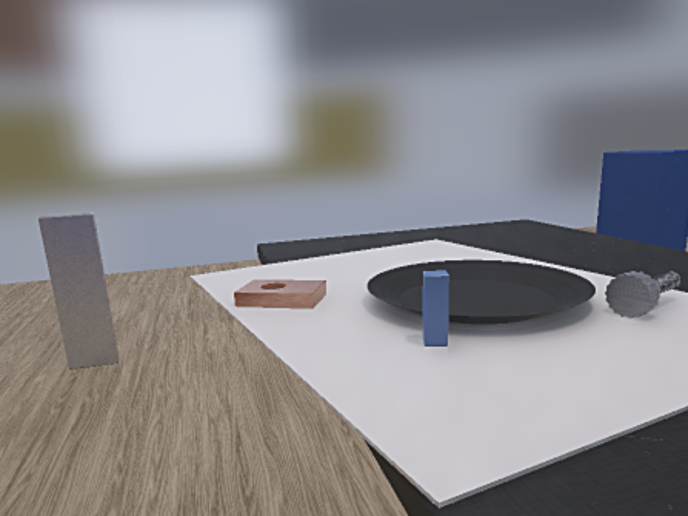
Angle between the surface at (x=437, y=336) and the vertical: 0 degrees
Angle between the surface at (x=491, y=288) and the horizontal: 0 degrees
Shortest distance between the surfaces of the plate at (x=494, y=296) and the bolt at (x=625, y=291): 7 millimetres
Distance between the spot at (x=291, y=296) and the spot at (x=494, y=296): 204 millimetres
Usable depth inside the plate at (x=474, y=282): 16 millimetres
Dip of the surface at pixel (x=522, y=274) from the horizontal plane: 27 degrees
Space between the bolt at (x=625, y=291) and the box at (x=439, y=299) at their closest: 157 millimetres
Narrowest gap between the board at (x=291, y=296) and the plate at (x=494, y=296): 49 millimetres
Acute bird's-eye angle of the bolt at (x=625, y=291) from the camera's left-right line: 36 degrees
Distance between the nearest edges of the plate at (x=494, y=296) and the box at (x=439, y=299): 9 millimetres
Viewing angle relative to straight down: 78 degrees
